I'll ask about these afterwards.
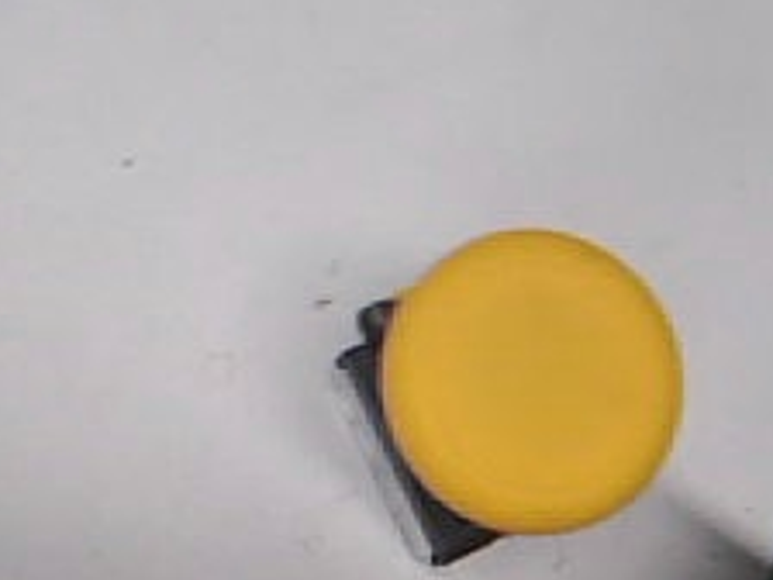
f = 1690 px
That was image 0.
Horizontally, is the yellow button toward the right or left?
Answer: right
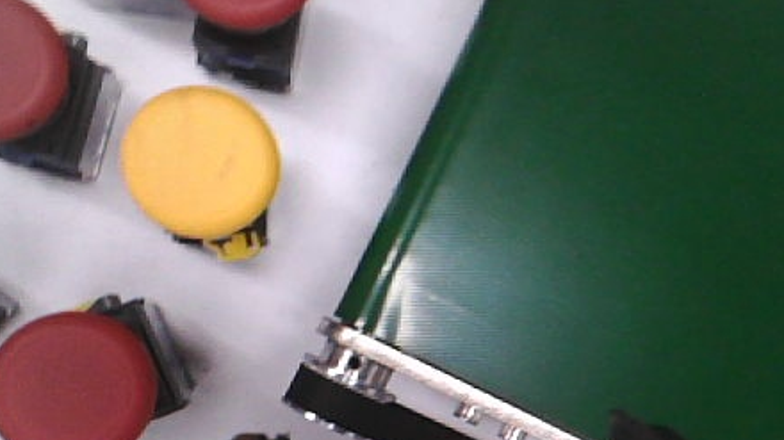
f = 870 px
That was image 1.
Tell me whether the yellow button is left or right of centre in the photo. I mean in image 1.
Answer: left
